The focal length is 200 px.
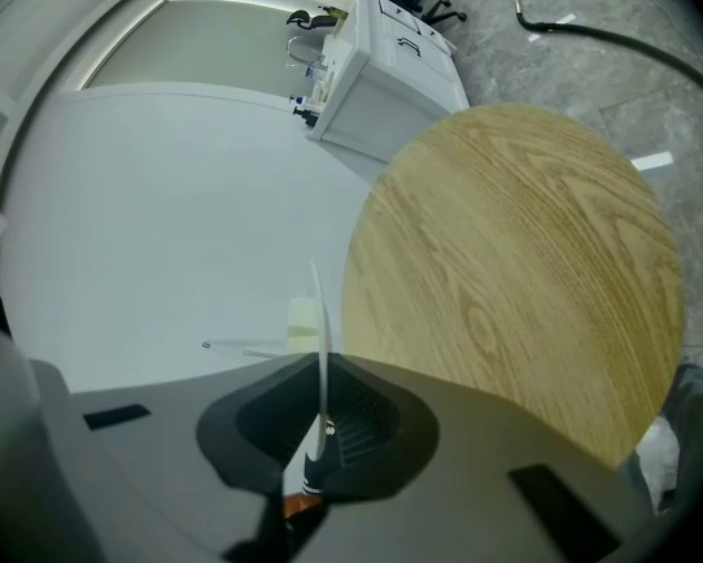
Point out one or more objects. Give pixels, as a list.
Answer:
- tabletop (525,270)
- plate (321,319)

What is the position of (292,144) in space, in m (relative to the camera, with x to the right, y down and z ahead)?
(-0.250, -0.596, 0.709)

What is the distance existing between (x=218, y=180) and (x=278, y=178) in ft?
0.796

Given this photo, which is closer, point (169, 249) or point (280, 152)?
point (169, 249)

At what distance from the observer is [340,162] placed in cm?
81.4

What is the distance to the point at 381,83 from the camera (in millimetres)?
444

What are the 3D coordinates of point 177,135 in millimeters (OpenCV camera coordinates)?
(-706, -585, 486)

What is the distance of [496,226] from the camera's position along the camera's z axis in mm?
172

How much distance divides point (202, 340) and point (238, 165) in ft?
2.346

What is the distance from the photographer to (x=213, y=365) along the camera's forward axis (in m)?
0.654

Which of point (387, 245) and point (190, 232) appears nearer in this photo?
point (387, 245)

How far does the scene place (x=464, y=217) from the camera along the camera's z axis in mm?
206

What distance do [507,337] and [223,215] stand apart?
0.841 metres

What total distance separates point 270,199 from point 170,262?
465 millimetres

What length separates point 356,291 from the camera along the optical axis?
0.460m

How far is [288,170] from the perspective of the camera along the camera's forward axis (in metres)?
0.717

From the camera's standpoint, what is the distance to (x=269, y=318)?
74.4 cm
